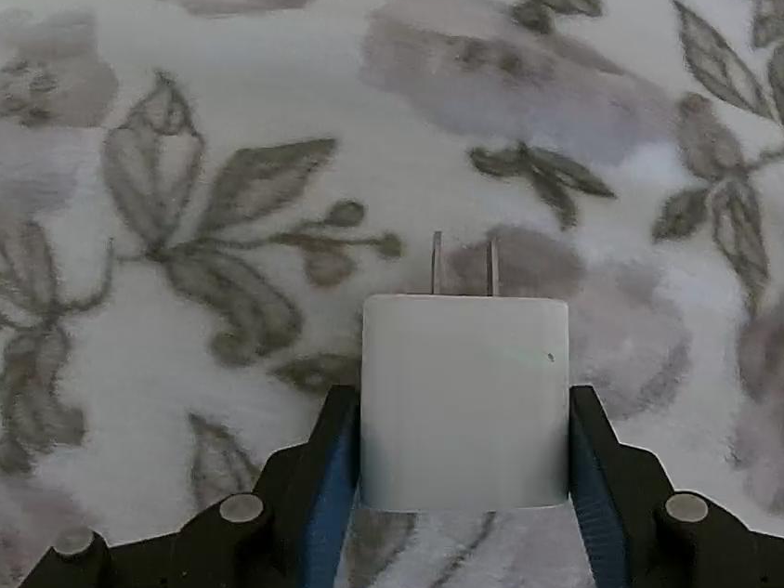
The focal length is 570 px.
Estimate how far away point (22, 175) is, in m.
0.117
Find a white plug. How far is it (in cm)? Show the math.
Pixel: (461, 378)
Edge pixels: (362, 371), (569, 374)
Size in the image = sqrt((569 - 362)^2 + (374 - 371)^2) = 207 px
Real size ≈ 4.0 cm
Depth = focal length * real size / size in the image = 570 * 4.0 / 207 = 11.0 cm
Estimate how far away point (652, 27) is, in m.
0.162
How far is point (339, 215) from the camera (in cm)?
13.2
